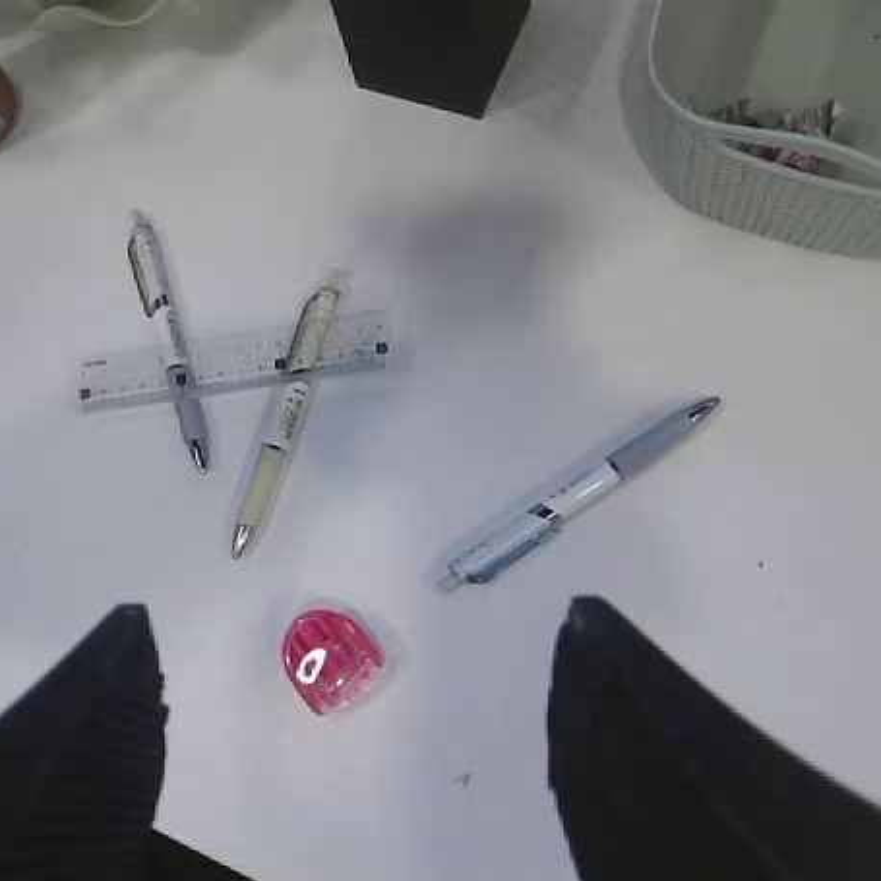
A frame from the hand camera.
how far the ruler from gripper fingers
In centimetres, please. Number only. 35.4
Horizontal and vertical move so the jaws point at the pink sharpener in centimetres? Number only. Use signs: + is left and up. +0.3, -18.6
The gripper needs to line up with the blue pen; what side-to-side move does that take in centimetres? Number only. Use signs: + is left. -10.4
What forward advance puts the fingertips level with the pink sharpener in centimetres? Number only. 22.7
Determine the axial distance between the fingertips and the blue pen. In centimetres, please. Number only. 26.0
